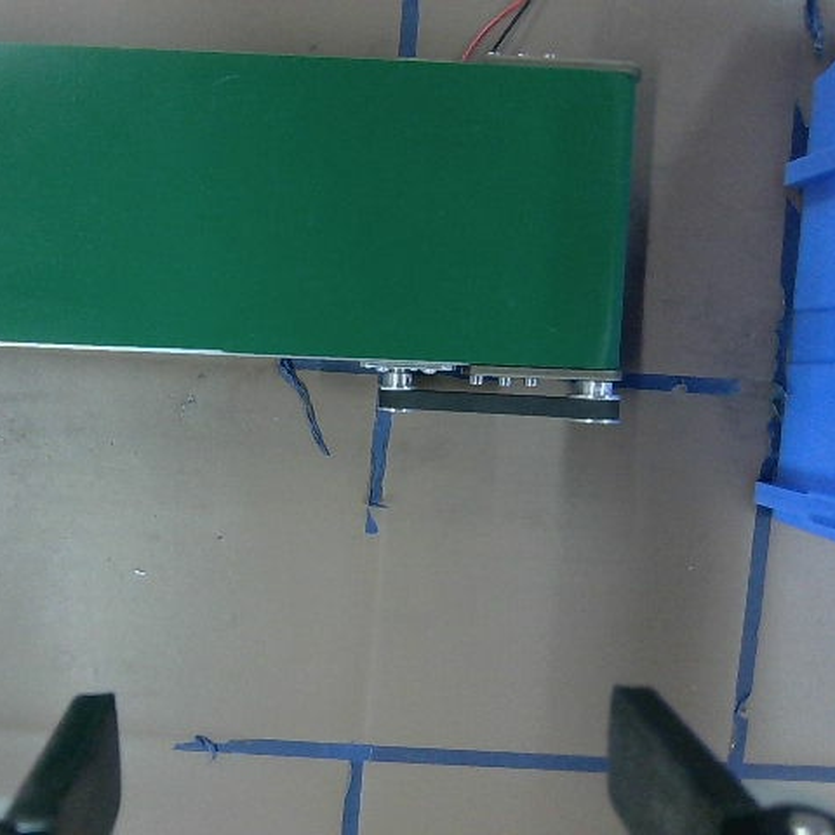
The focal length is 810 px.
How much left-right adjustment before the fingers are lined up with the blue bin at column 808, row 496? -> right: 26.5 centimetres
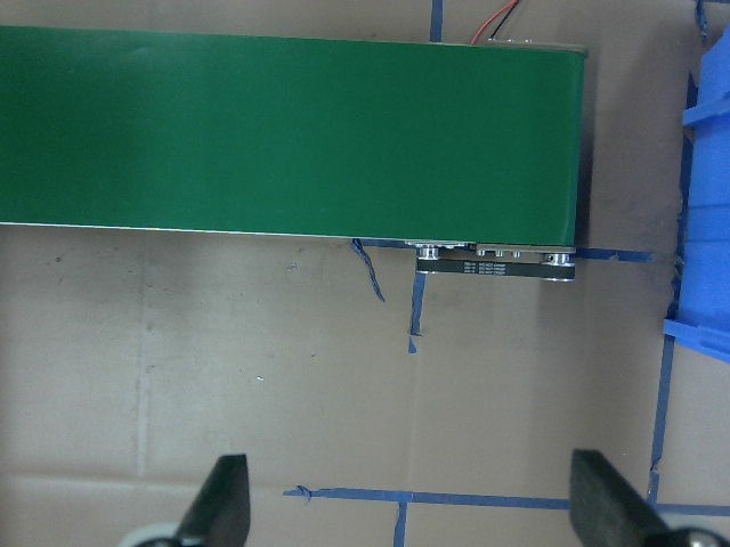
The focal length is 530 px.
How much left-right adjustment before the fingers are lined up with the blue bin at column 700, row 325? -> right: 27.0 centimetres
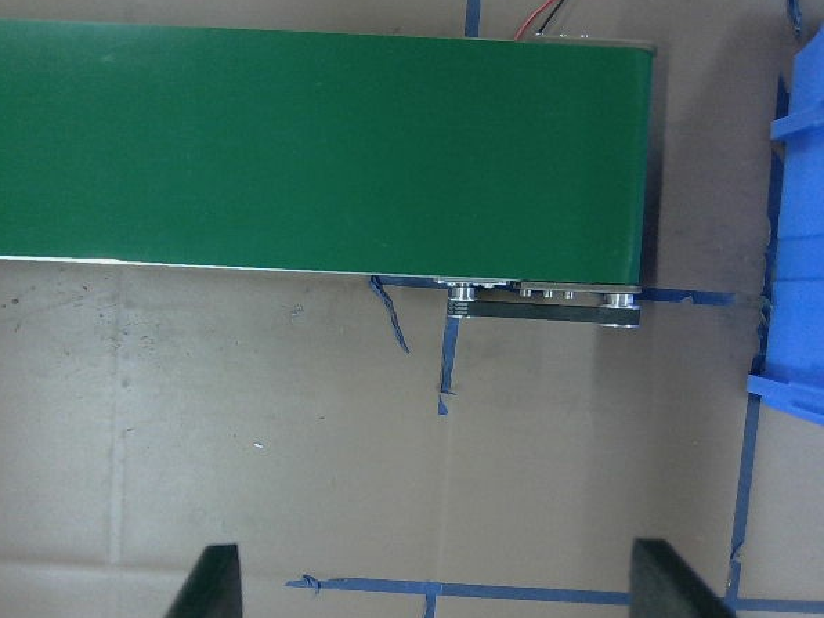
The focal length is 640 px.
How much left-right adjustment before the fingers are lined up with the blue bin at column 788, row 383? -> right: 27.2 centimetres
